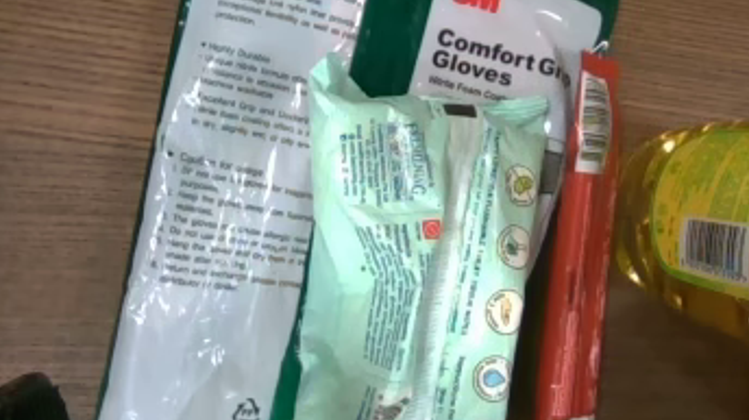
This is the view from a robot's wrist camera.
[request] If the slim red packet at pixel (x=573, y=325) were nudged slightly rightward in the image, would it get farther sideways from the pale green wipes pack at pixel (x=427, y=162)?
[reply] yes
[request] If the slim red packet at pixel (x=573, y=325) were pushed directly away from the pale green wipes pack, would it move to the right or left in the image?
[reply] right
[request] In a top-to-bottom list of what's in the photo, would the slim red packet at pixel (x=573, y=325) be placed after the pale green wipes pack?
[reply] yes
